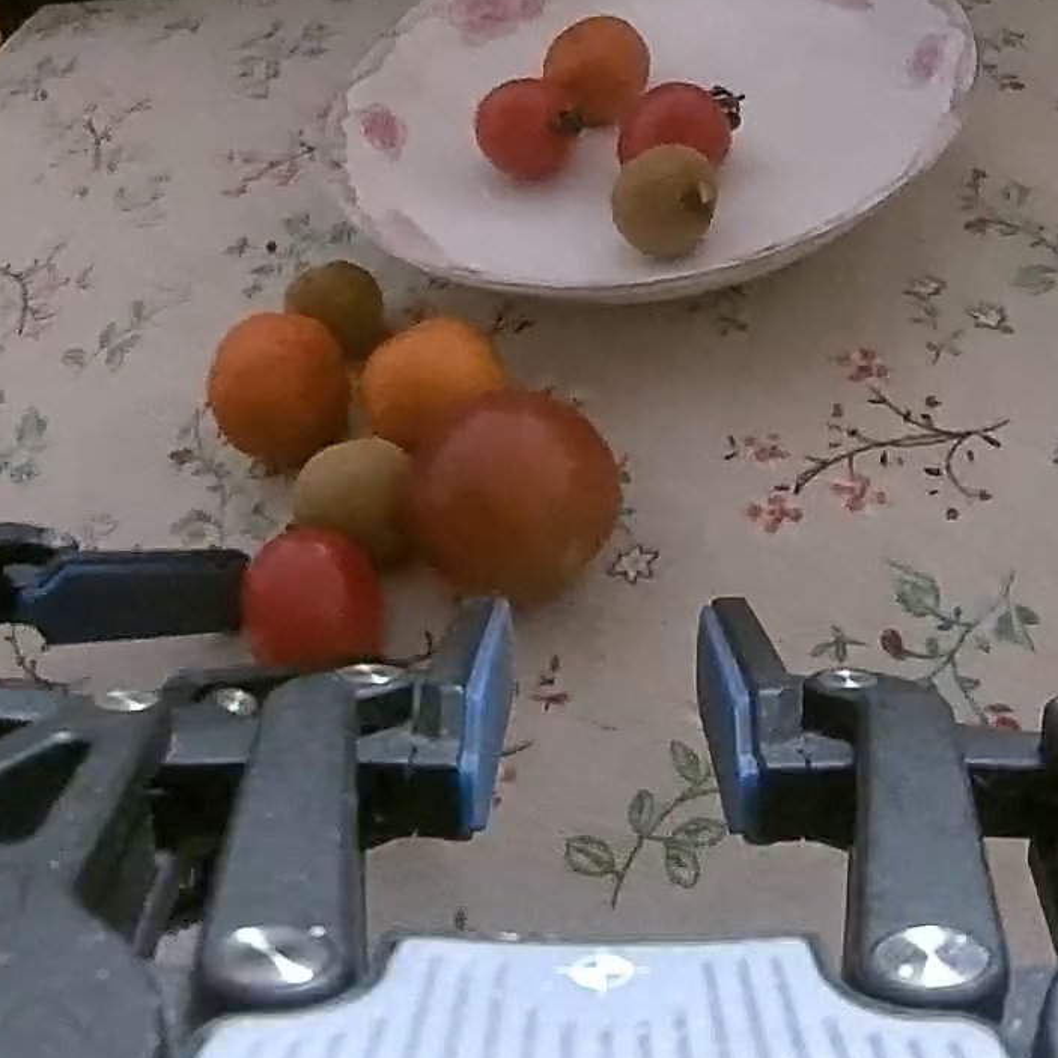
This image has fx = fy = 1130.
**Question:** Left or right: which way does the white floral-rimmed ceramic plate located at column 843, row 41 travel to reach the brown fruit located at column 667, row 197 in this shot?
**Answer:** Left

**Question:** Is the brown fruit located at column 667, row 197 broader than 0.011 metres? (yes/no)
**Answer:** Yes

